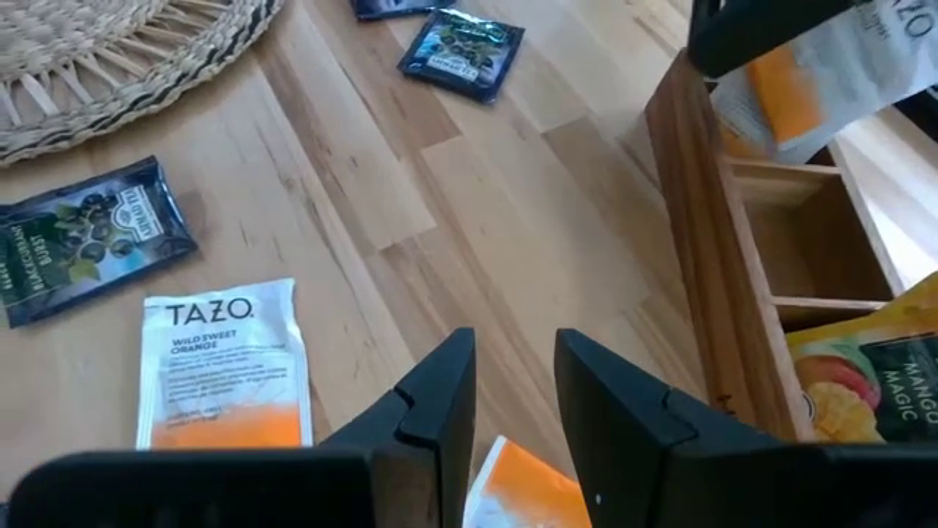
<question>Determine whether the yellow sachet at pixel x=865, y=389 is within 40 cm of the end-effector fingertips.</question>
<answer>Yes.</answer>
